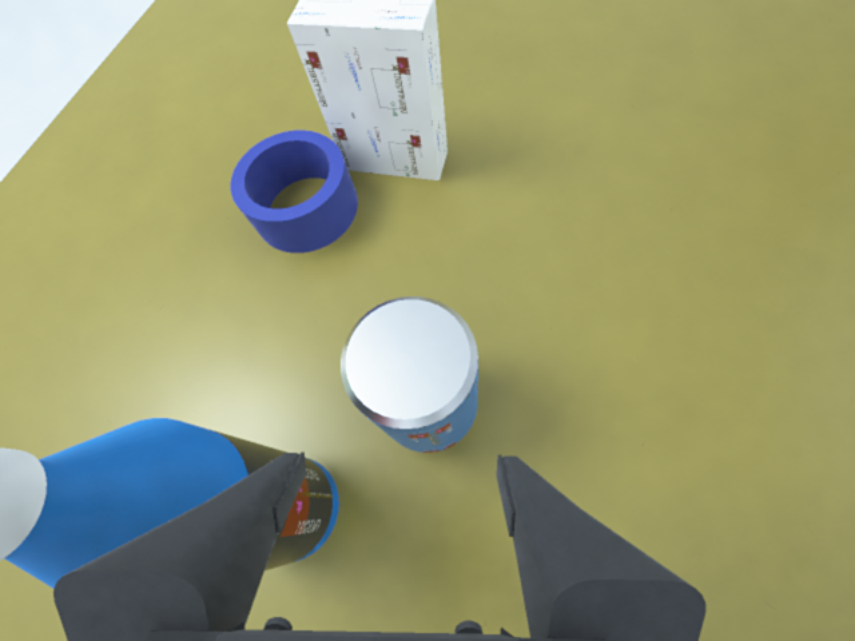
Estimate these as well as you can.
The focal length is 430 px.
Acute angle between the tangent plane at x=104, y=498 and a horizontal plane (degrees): 64
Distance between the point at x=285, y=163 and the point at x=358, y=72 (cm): 12.4
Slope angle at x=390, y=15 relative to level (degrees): 0
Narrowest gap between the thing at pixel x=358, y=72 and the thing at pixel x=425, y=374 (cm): 17.7
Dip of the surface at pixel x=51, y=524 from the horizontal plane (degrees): 89
